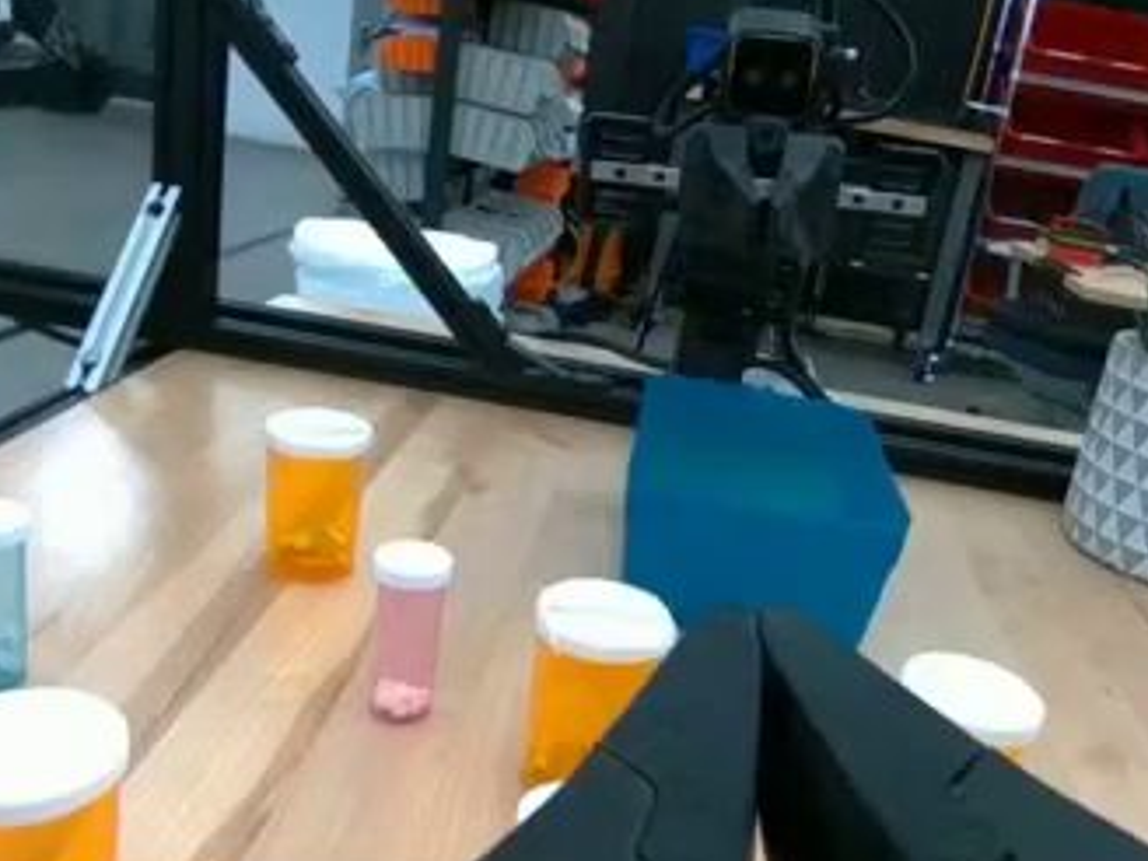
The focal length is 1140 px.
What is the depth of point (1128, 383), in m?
0.64
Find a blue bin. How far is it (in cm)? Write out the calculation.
Position in the image: (764, 523)
Endpoints: (629, 494), (906, 537)
Size in the image = √((906 − 629)² + (537 − 494)²) = 280 px
True size ≈ 11.8 cm
Depth = focal length × true size ÷ size in the image = 1140 × 11.8 ÷ 280 = 48.0 cm
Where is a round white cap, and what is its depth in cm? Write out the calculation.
Position in the image: (992, 705)
Endpoints: (920, 656), (1036, 733)
Size in the image = √((1036 − 920)² + (733 − 656)²) = 139 px
True size ≈ 4.3 cm
Depth = focal length × true size ÷ size in the image = 1140 × 4.3 ÷ 139 = 35.3 cm
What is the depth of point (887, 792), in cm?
6.8
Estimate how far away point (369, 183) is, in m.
0.73
